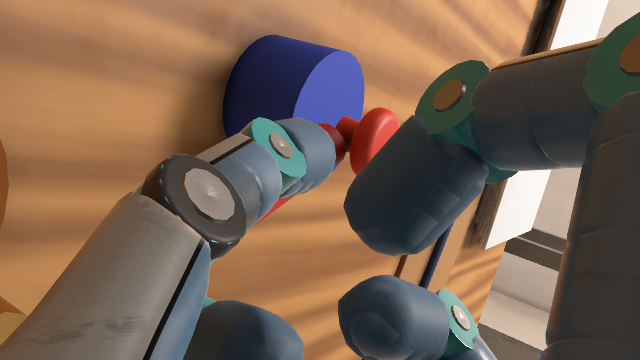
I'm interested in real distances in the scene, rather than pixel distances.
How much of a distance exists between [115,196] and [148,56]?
72 mm

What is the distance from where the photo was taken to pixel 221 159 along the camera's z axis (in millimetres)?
89

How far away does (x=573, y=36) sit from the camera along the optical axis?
95.4 centimetres

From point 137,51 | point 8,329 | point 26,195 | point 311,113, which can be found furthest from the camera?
point 311,113

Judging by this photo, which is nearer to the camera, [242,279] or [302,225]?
[242,279]

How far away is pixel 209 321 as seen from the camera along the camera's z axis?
0.100 metres

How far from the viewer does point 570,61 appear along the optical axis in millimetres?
69

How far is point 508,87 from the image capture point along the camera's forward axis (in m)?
0.075

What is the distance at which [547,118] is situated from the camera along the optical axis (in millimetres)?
70

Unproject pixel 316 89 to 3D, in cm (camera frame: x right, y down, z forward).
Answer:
(-0.2, -5.1, 32.8)

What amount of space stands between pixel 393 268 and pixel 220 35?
16.74 inches

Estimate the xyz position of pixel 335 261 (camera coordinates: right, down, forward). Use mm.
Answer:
(14, 75, 540)

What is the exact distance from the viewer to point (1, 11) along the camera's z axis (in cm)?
22.1

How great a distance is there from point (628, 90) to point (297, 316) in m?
0.471

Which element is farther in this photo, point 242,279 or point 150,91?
point 242,279

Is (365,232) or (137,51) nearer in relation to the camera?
(365,232)

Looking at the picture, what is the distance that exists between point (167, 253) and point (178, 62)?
0.253 m

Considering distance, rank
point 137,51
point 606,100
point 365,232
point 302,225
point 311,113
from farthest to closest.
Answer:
point 302,225
point 311,113
point 137,51
point 365,232
point 606,100

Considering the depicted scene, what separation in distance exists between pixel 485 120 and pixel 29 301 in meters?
0.259

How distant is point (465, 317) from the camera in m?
0.119

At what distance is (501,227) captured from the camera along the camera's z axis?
94.6cm

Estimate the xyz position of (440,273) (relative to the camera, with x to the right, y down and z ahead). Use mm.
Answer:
(171, 133, 828)
